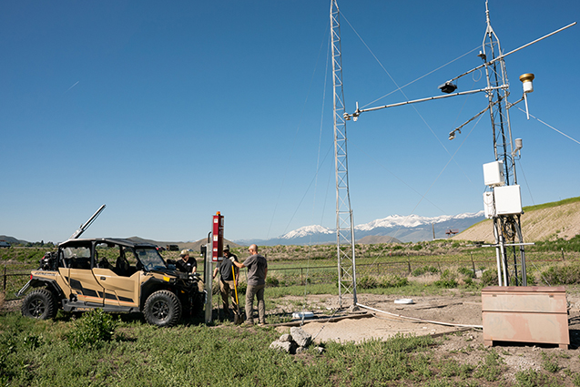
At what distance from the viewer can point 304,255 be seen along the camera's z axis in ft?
187

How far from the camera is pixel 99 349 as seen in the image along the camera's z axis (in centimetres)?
713

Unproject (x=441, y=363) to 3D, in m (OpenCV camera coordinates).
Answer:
(2.48, 2.80, 5.96)

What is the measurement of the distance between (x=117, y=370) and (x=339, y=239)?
8391 millimetres

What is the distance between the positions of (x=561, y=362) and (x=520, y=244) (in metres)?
3.39

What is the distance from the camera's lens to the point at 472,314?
10.6 m

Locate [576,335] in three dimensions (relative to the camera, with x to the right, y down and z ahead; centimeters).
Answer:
(592, 294, 751)

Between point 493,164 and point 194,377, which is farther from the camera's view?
point 493,164

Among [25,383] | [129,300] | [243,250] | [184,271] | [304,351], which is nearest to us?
[25,383]

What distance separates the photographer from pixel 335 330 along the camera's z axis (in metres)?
9.03

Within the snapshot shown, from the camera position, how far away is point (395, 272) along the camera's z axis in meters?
26.8

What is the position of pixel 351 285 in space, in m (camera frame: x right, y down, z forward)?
(2.86, 4.26, 16.79)

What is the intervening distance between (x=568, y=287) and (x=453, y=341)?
1143 centimetres

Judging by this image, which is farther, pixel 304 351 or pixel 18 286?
pixel 18 286

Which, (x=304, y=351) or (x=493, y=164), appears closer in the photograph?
(x=304, y=351)

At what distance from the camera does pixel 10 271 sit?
94.6 ft

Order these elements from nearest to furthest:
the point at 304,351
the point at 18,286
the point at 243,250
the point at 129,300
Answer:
the point at 304,351, the point at 129,300, the point at 18,286, the point at 243,250

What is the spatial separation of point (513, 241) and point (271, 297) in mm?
9346

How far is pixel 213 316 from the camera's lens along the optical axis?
1075cm

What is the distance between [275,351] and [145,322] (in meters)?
4.61

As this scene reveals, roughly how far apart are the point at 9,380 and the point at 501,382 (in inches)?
293

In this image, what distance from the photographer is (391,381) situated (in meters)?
5.40

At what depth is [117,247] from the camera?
9.72 m
